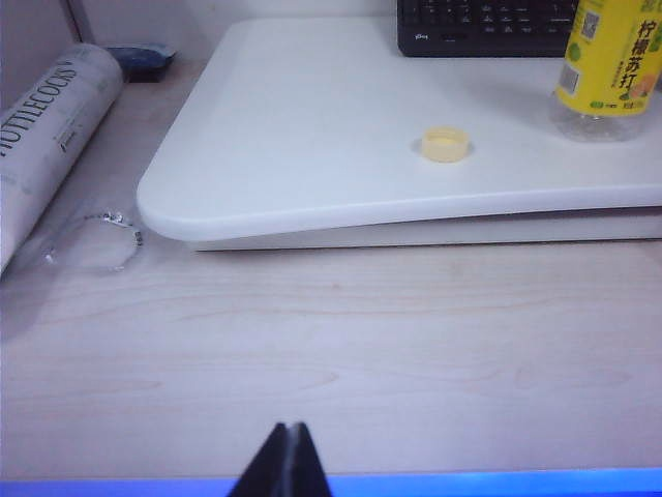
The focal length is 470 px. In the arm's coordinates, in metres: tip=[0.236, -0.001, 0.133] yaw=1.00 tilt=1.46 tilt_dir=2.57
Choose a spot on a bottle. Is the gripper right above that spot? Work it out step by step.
Bottle: pixel (612, 64)
Going straight down, the gripper lands: below the image
Gap right in the image: about 0.190 m
Gap up in the image: about 0.279 m
Image right, in the arm's axes = (cos(yaw), sin(yaw)) = (cos(1.00), sin(1.00)) = (0.540, 0.841)
Image up, in the arm's axes = (-sin(yaw), cos(yaw)) = (-0.841, 0.540)
Move = gap right * image right + gap up * image up = 0.190 * (0.540, 0.841) + 0.279 * (-0.841, 0.540) = (-0.132, 0.310) m
New position = tip + move = (0.236, -0.001) + (-0.132, 0.310) = (0.104, 0.309) m
Distance to move = sqrt((-0.132)^2 + 0.310^2) = 0.337 m
Lined up (within 0.02 m)? 0.337 >= 0.02, so no
